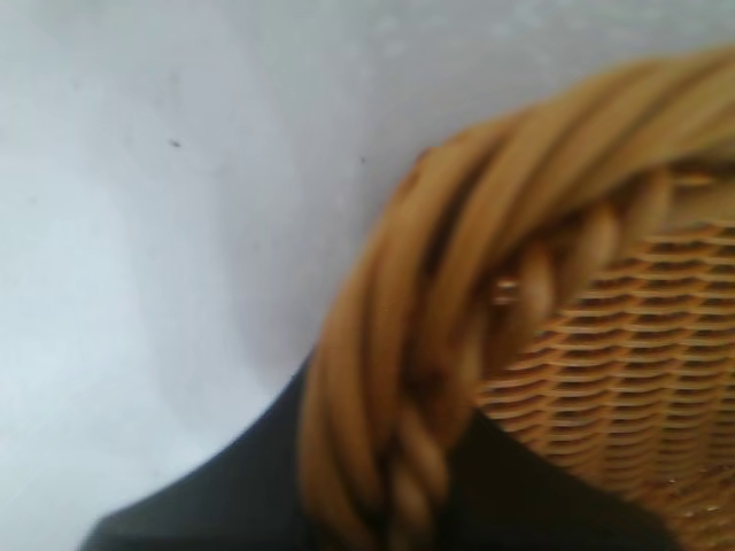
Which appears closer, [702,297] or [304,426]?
[304,426]

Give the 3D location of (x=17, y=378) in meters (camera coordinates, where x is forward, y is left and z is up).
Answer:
(0.146, 0.087, -0.029)

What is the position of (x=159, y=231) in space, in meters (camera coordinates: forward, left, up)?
(0.140, 0.051, 0.007)

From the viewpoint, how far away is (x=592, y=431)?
17.1 centimetres

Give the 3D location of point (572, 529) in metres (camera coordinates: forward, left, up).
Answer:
(0.054, -0.018, -0.024)

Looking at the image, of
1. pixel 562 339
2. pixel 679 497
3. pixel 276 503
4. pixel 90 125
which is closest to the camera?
pixel 276 503

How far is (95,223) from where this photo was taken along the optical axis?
0.445ft

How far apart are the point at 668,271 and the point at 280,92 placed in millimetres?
110

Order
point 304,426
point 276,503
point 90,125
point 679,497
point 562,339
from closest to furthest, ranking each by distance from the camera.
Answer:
point 276,503 < point 304,426 < point 90,125 < point 562,339 < point 679,497

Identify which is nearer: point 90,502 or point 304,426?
point 304,426

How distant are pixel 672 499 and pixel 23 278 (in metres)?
0.20

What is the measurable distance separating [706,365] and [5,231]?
183 mm

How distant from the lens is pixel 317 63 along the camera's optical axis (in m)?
0.13

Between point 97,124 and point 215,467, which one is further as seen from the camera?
point 97,124

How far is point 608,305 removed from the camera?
15.9cm

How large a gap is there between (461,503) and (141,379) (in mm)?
116

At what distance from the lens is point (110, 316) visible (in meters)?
0.15

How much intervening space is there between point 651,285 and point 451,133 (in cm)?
6.7

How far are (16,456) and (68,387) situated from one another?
0.079 feet

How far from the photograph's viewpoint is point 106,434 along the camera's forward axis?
15.9cm

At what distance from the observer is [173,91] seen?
0.13m

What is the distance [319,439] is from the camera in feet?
0.27

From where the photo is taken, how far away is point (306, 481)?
2.71 inches
